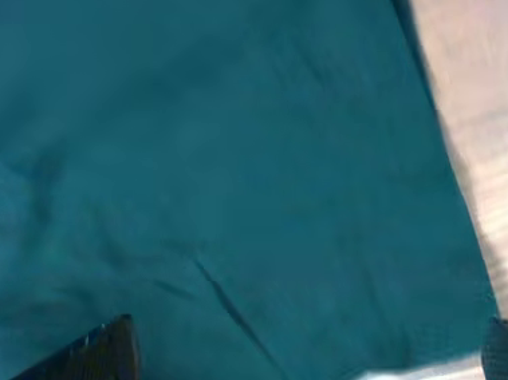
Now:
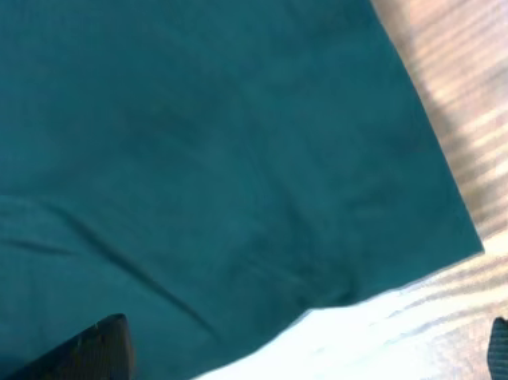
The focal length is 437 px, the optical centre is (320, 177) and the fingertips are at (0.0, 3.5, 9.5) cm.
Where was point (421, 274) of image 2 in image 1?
[461, 358]
